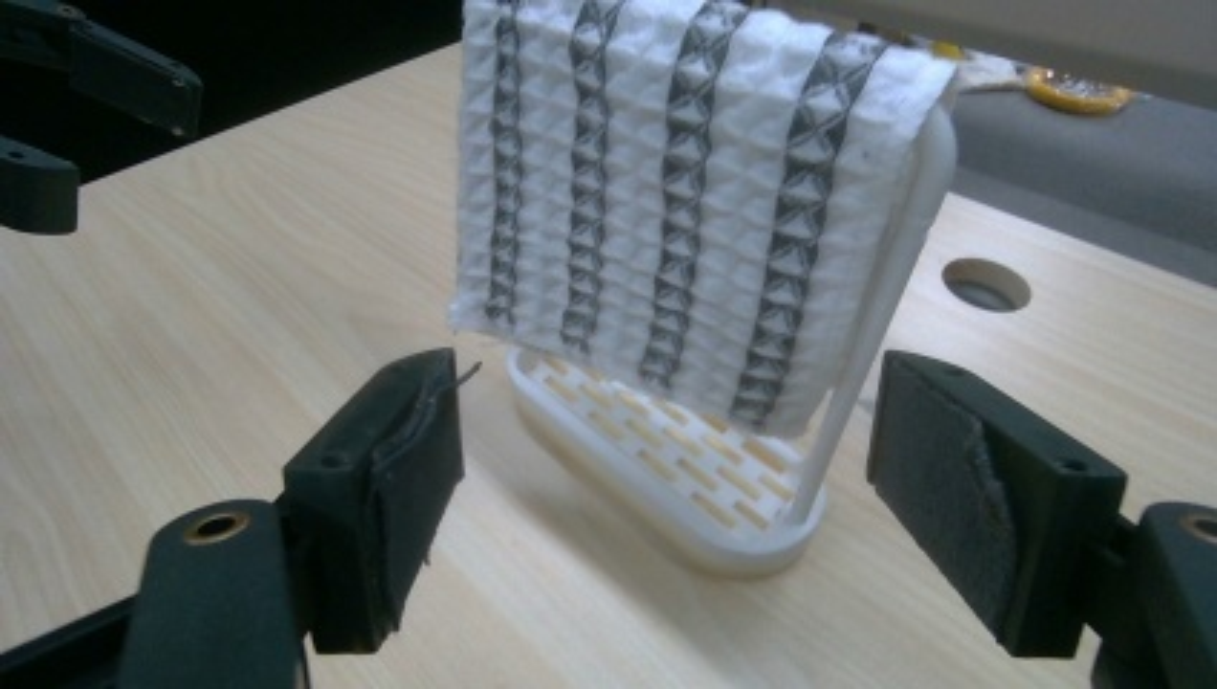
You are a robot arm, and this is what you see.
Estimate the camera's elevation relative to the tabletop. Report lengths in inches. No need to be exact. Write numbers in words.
ten inches
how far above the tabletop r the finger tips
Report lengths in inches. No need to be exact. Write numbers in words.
seven inches
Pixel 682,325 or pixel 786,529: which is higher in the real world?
pixel 682,325
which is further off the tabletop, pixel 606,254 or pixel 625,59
pixel 625,59
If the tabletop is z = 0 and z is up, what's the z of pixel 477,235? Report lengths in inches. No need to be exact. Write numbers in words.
four inches
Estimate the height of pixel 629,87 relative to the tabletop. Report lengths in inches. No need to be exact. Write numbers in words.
seven inches
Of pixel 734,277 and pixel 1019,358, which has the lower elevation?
pixel 1019,358
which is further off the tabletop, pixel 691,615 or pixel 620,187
pixel 620,187
